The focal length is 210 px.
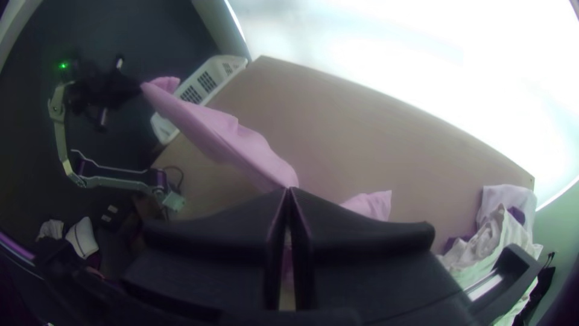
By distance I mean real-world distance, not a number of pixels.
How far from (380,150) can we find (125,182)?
711mm

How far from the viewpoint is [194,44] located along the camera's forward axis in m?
1.313

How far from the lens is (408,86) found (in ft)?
2.117

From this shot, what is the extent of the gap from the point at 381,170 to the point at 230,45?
129.2cm

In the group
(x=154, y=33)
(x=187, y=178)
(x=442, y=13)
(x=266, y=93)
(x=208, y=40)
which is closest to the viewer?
(x=442, y=13)

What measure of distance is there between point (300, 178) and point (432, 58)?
21.23 inches

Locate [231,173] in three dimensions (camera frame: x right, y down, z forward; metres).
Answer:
(-0.175, 0.104, 0.595)

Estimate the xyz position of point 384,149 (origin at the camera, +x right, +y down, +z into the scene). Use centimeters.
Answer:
(24.1, 2.8, 49.2)

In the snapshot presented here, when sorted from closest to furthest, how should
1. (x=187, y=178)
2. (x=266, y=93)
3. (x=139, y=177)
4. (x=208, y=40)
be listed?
1. (x=139, y=177)
2. (x=187, y=178)
3. (x=266, y=93)
4. (x=208, y=40)

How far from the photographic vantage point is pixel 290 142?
594mm

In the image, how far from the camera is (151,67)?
45.40 inches

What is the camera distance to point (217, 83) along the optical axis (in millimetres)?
1211

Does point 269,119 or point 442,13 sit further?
point 269,119

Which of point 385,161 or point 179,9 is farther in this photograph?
point 179,9

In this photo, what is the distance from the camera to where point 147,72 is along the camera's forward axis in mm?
1152

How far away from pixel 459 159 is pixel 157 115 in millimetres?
1377

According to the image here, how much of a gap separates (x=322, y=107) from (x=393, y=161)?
27.3 centimetres

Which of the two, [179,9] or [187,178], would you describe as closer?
[187,178]

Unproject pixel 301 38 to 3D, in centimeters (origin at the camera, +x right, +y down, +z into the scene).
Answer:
(5.0, -45.0, 86.2)

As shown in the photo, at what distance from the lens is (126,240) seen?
4.832 ft

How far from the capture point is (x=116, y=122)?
3.611ft

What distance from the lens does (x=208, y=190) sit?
1.923 feet

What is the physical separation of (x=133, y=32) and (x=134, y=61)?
0.674ft
